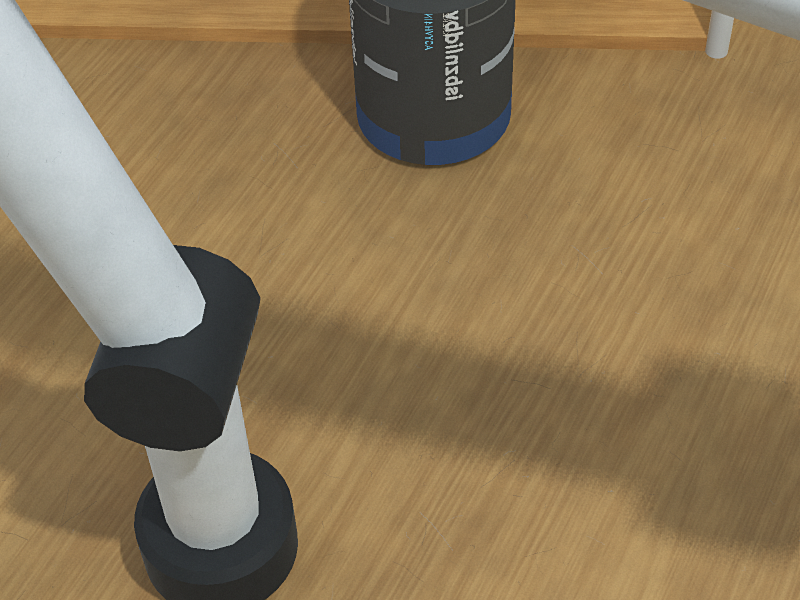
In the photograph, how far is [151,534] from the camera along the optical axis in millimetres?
634

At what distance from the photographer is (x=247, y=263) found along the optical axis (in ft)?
2.549

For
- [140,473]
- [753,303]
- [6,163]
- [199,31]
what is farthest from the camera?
[199,31]

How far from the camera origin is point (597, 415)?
0.709 m

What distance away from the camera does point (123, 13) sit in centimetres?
89.4

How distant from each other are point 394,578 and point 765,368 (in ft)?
0.695

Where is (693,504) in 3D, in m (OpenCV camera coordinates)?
(0.133, 0.093, 0.677)

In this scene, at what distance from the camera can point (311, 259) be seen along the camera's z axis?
2.551 ft

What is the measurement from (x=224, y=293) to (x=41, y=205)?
92 millimetres

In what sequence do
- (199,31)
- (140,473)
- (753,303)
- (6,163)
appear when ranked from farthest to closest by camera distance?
(199,31), (753,303), (140,473), (6,163)

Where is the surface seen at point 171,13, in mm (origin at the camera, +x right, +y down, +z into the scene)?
(-137, -171, 892)

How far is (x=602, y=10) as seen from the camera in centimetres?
88.3

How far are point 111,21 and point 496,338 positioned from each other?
0.323m

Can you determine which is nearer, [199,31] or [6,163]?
[6,163]

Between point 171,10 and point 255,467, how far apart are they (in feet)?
1.155

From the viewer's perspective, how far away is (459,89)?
77.1 centimetres

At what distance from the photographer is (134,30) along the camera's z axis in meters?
0.888

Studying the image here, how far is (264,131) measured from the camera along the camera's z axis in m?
0.840

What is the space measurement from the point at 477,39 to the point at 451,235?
0.340ft

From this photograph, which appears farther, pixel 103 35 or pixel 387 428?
pixel 103 35

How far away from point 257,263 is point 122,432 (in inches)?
9.30

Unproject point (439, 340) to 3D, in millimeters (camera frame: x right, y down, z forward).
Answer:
(20, 20, 741)
